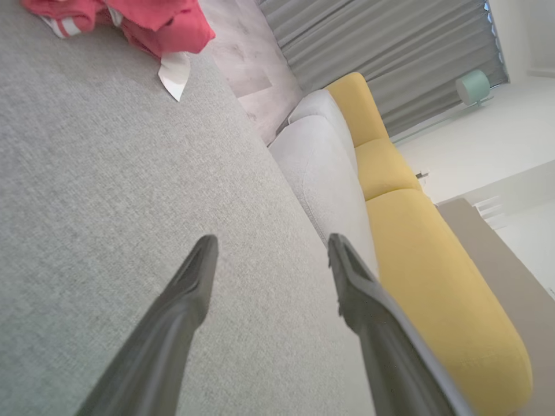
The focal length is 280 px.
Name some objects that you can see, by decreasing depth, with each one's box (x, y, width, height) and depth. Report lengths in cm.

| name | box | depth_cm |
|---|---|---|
| gray curtain | [260, 0, 248, 136] | 311.0 |
| light green lamp | [394, 70, 99, 73] | 267.7 |
| yellow and gray sofa | [269, 73, 263, 342] | 117.2 |
| red cloth | [21, 0, 194, 59] | 19.0 |

